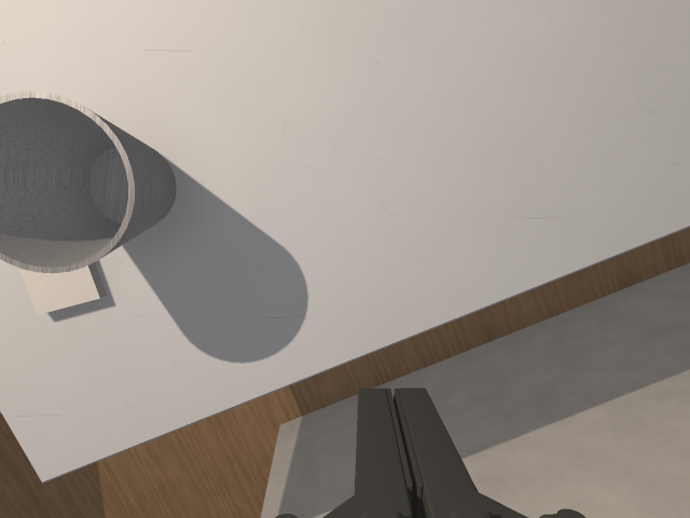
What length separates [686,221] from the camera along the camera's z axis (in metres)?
0.34

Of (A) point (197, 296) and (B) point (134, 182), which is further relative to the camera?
(A) point (197, 296)

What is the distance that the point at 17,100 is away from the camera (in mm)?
214

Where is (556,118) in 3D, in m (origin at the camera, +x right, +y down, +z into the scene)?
(0.156, -0.103, 0.319)

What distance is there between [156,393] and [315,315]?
137 millimetres

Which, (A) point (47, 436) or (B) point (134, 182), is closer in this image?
(B) point (134, 182)

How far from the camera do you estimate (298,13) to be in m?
0.30

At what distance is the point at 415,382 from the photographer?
956 millimetres

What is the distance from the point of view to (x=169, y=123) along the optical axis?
1.020 ft

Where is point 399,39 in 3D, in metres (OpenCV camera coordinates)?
(0.039, -0.154, 0.307)

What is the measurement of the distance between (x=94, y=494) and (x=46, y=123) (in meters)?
1.08

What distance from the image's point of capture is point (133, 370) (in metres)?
0.34

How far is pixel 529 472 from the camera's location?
23.53 inches

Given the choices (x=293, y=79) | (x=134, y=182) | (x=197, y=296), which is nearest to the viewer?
(x=134, y=182)

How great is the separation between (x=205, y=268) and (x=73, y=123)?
0.12 m

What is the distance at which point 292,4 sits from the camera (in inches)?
11.86

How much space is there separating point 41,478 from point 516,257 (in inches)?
16.12
